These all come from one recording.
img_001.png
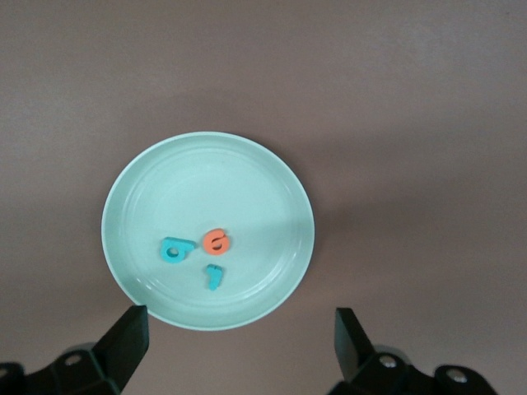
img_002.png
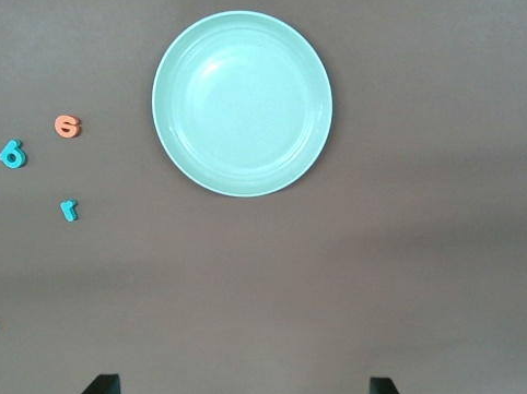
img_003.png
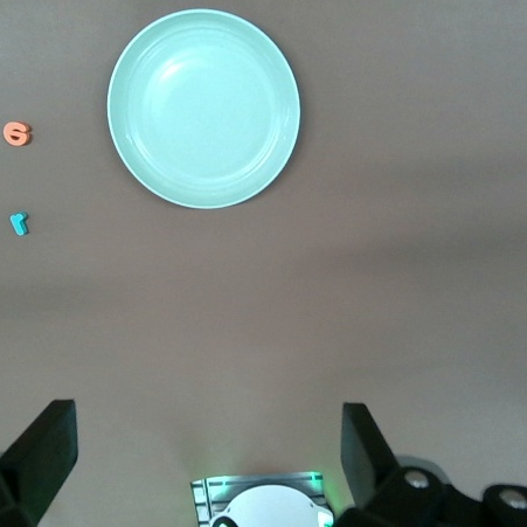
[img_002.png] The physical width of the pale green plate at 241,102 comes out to 20 centimeters.
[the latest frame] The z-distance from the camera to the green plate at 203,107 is 48 centimeters.
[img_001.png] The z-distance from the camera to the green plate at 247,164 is 31 centimeters.
